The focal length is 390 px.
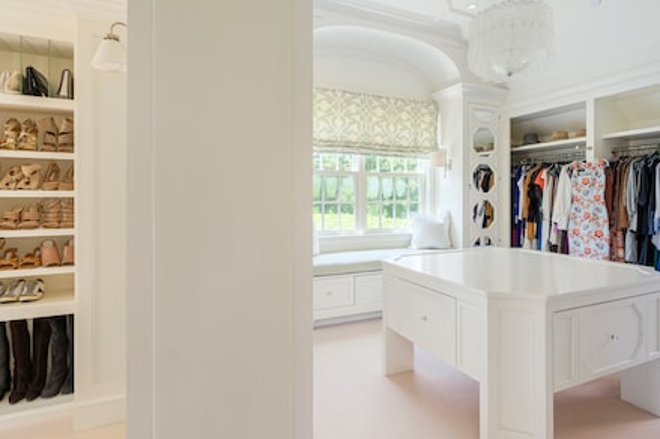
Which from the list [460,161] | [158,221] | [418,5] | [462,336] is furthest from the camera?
[460,161]

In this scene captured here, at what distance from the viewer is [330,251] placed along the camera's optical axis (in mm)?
4482

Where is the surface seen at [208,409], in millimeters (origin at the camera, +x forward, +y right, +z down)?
(1187, -330, 523)

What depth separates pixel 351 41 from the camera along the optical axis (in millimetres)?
4163

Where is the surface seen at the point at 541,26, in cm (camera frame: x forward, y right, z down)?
(220, 133, -121)

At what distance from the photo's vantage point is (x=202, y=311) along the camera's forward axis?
3.81ft

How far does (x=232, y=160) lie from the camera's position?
1.15m

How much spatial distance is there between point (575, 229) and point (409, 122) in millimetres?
2175

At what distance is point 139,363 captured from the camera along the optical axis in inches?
43.3

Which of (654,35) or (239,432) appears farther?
(654,35)

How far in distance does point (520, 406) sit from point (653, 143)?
3.29 meters

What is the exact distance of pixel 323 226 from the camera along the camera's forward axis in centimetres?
455

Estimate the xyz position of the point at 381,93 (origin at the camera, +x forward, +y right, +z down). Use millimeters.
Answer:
(4553, 637, -1536)

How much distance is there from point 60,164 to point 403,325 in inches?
94.3

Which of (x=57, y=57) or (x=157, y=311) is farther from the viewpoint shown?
(x=57, y=57)

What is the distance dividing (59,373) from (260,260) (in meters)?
2.07

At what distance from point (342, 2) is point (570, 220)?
315cm

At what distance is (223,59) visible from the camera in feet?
3.65

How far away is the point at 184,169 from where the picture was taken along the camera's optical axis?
43.5 inches

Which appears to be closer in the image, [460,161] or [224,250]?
[224,250]

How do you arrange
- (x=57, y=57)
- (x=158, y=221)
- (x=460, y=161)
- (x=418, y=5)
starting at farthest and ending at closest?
(x=460, y=161)
(x=418, y=5)
(x=57, y=57)
(x=158, y=221)

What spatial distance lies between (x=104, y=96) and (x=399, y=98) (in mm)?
3247

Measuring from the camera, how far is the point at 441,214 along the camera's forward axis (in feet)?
15.5
